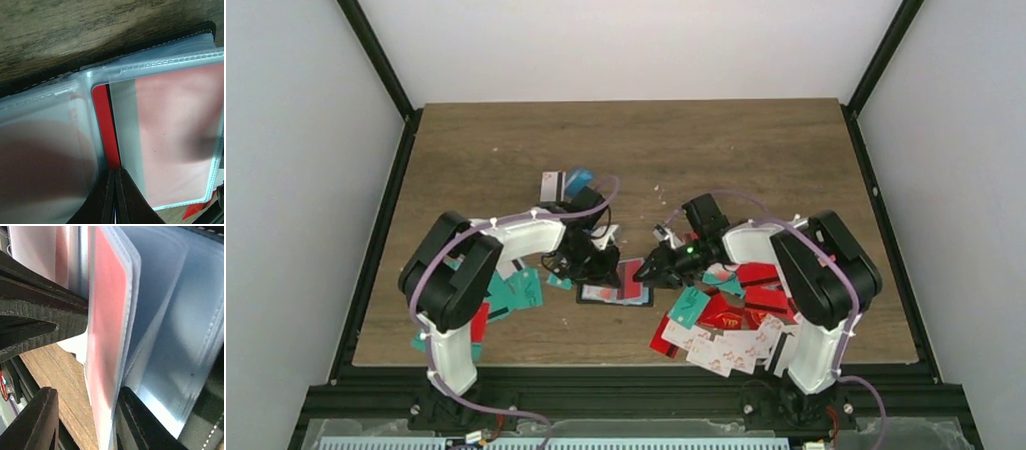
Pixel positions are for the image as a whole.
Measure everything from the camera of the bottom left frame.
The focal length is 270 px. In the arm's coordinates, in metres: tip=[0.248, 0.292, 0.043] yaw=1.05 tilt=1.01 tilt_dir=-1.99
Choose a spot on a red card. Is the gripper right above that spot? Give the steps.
Red card: at (109, 333)
Where the gripper would land: (112, 388)
Gap right in the picture ≈ -0.004 m
Gap up in the picture ≈ 0.023 m
Picture right, in the arm's axes = (cos(yaw), sin(yaw)) = (cos(1.05), sin(1.05)) = (0.498, 0.867)
Picture up, in the arm's axes = (-sin(yaw), cos(yaw)) = (-0.867, 0.498)
Move = gap right × picture right + gap up × picture up = -0.004 × (0.498, 0.867) + 0.023 × (-0.867, 0.498) = (-0.022, 0.008) m
Target = tip + move = (0.248, 0.292) + (-0.022, 0.008) = (0.226, 0.300) m
Length of the move = √((-0.022)² + 0.008²) = 0.023 m
Lined up (within 0.02 m)? 0.023 ≥ 0.02, so no
